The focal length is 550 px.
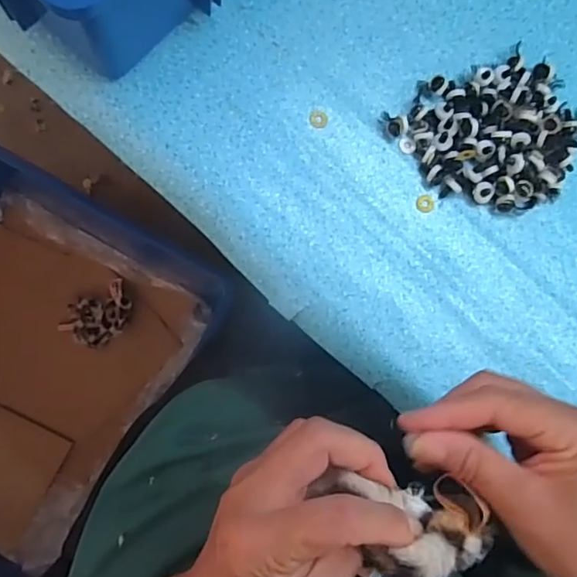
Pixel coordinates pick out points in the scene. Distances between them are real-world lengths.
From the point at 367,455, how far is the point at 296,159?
18.9cm

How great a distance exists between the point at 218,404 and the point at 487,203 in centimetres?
25.5

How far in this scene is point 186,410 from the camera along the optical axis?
44.3 cm

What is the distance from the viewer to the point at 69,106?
0.347 m

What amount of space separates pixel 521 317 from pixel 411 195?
0.108 meters

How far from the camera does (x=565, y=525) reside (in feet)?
0.796

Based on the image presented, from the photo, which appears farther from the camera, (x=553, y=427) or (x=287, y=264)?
(x=287, y=264)

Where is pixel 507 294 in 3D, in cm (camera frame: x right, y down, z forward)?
(14.4, 0.4, 35.8)

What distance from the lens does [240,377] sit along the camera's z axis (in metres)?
0.451

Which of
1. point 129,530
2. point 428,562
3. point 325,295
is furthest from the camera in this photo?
point 129,530

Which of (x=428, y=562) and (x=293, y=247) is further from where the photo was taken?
(x=293, y=247)

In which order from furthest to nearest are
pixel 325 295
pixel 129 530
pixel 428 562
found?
1. pixel 129 530
2. pixel 325 295
3. pixel 428 562

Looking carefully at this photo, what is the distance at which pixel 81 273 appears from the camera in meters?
1.033

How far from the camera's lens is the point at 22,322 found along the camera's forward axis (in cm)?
100.9

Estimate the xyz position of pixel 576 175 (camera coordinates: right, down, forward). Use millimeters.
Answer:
(198, -78, 372)

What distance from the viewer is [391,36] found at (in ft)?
1.215

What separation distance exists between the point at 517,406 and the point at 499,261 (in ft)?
0.424

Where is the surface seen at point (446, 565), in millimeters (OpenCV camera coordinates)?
(71, 124, 248)

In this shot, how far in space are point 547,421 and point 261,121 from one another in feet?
0.787

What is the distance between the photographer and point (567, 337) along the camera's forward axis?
35.9 cm

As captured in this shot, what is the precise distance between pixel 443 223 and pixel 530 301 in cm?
7.7

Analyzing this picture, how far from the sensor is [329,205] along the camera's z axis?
0.352m

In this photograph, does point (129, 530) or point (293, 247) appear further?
point (129, 530)
